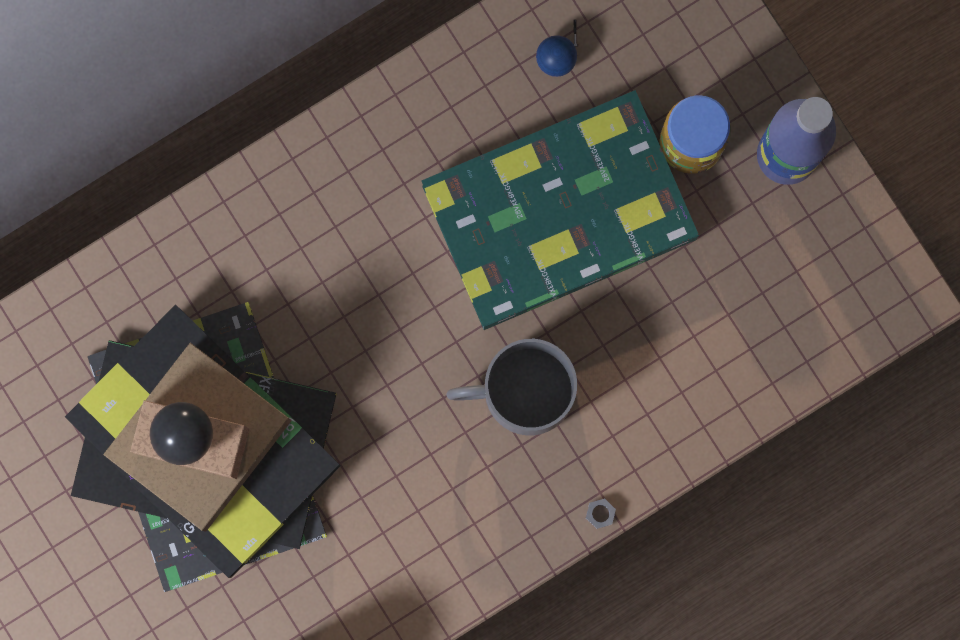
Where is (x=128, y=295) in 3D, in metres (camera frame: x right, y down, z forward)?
(-0.340, -0.024, 2.681)

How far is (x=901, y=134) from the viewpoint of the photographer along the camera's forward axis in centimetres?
342.9

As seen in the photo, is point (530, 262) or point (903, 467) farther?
point (903, 467)

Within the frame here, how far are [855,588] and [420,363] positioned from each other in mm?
915

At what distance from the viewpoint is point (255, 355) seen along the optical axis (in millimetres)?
2664

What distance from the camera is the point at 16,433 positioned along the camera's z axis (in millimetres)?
2668

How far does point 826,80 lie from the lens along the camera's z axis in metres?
3.44

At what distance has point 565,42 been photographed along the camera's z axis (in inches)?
105.05

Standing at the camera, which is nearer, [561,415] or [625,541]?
[561,415]

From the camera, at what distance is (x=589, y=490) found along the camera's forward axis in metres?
2.66

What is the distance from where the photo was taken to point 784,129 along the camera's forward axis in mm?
2529

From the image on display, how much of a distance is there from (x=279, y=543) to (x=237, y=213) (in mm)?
324

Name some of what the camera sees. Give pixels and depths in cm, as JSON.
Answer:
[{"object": "jar", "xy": [695, 134], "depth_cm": 259.4}, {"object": "nut", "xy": [607, 506], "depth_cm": 264.6}]

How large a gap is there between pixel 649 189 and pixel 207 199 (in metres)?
0.43

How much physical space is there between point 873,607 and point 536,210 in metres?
0.95

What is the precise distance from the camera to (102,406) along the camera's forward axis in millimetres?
2615

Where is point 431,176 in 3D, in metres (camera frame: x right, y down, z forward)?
(-0.046, -0.138, 2.655)
